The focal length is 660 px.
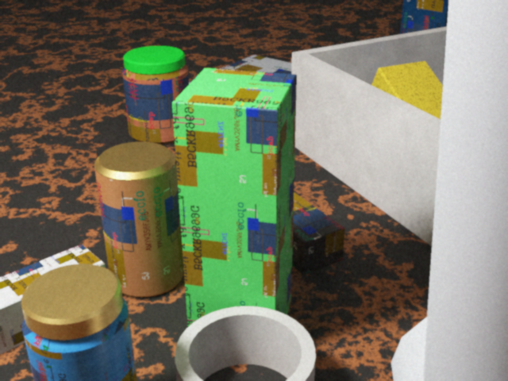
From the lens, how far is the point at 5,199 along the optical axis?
72.2 centimetres

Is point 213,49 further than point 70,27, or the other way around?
point 70,27

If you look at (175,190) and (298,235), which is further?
(298,235)

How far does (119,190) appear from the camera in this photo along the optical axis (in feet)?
1.69

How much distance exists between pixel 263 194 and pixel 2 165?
1.567ft

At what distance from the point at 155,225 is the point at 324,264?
0.545 feet

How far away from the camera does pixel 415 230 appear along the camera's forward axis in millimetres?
653

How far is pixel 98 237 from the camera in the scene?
0.65 m

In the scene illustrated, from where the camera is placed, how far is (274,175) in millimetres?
427

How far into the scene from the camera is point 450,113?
237 mm

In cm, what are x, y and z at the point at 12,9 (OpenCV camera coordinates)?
(-55.0, -41.1, 149.1)

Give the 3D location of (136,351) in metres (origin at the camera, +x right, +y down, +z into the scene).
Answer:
(-0.092, 0.125, 0.510)

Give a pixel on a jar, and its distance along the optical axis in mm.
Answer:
(153, 91), 805 mm

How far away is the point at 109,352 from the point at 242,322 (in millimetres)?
125

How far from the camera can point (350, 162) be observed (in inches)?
28.75

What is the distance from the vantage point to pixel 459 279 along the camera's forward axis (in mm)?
257

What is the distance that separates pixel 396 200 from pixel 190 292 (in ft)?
0.89

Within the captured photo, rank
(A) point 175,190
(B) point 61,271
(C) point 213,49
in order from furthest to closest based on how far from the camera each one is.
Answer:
(C) point 213,49, (A) point 175,190, (B) point 61,271

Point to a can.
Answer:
(141, 217)
